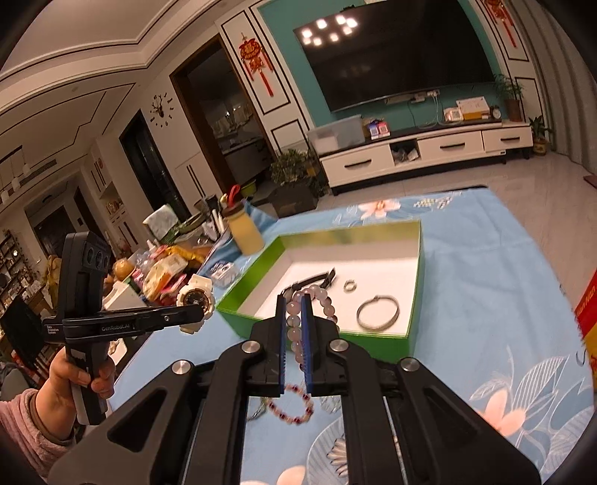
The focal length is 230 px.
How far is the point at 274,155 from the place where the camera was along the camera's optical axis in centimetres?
228.9

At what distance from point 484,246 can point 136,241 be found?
452.1 cm

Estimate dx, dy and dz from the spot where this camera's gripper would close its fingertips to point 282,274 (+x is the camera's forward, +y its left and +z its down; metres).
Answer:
(0.331, 0.027, 0.028)

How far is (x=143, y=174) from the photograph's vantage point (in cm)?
333.0

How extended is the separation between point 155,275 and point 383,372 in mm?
585

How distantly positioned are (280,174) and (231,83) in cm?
261.4

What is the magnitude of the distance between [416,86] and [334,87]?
745 millimetres

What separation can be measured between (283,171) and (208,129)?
135.4 cm

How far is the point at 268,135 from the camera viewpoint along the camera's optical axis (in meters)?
2.17

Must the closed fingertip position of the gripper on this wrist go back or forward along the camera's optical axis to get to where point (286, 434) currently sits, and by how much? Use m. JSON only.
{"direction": "forward", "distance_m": 0.058}

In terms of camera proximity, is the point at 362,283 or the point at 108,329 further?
the point at 362,283

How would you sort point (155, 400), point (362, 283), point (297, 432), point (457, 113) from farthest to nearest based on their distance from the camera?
point (457, 113)
point (362, 283)
point (297, 432)
point (155, 400)

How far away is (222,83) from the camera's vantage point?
3119 mm

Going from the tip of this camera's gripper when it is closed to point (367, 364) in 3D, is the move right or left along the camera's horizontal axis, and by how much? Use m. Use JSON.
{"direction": "right", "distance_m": 0.023}

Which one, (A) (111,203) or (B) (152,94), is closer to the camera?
(B) (152,94)

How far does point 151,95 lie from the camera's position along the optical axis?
7.403 feet

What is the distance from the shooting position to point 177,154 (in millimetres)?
2690

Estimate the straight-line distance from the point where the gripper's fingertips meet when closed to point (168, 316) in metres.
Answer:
0.14

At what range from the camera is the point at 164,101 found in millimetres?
2273

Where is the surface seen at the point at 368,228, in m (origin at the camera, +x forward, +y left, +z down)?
(0.358, -0.118, -0.023)

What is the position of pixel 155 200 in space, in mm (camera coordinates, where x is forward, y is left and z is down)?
(3545, 2516, -763)

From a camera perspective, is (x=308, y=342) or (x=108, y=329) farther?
(x=108, y=329)

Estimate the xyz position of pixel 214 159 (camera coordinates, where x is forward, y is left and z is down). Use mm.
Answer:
(2653, 1017, -1060)

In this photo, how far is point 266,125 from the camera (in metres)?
2.12

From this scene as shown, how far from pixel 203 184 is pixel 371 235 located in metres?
2.92

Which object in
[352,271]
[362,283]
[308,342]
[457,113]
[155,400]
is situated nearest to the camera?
[155,400]

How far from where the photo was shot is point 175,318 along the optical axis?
0.625 feet
